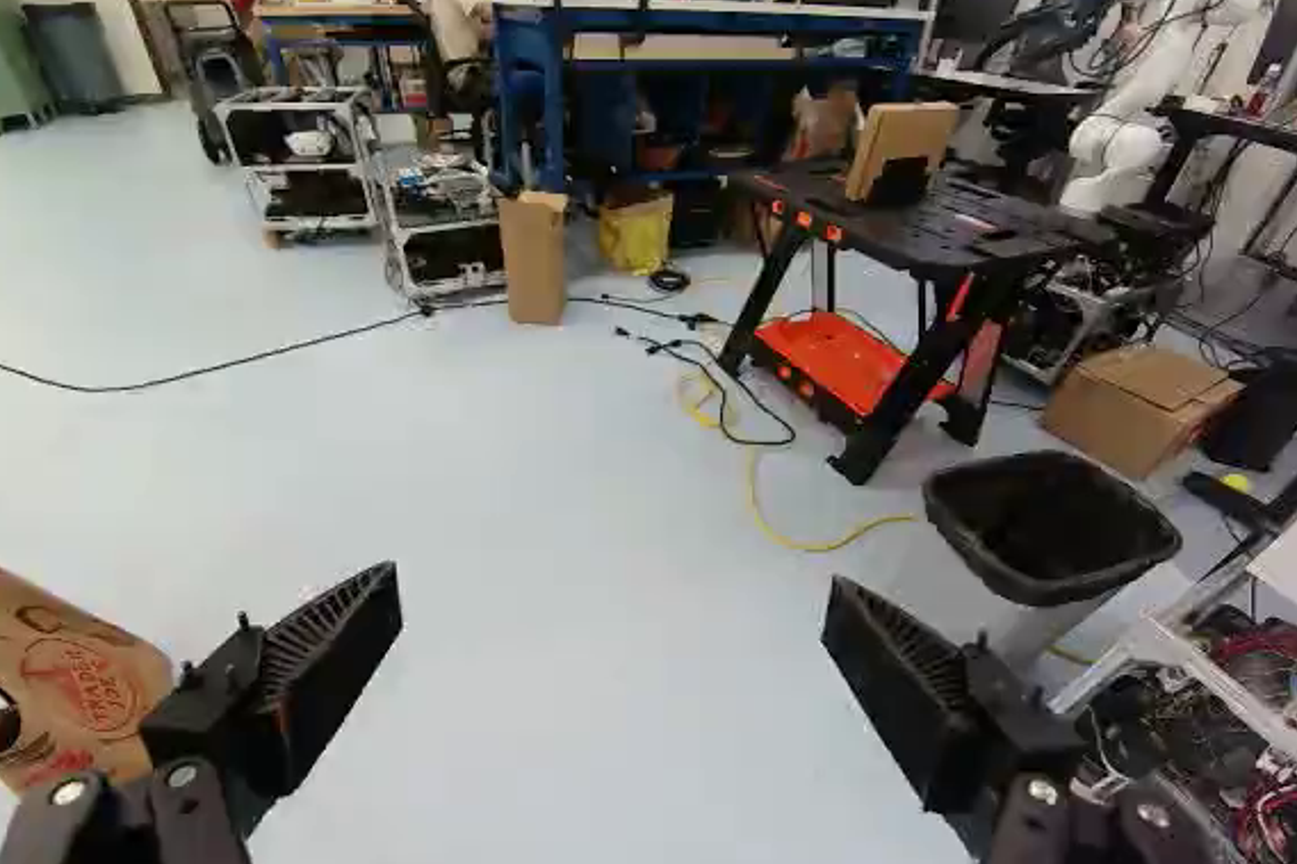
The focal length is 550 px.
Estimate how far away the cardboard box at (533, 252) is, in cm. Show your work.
True span ~ 48.9 cm
Edges: (533, 192), (533, 322)
Apparent span = 322 - 192 = 130 px
Distance = focal length * true span / apparent span = 550 * 48.9 / 130 = 206.9 cm
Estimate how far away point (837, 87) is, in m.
2.43
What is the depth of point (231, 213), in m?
3.25
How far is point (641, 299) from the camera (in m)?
2.48
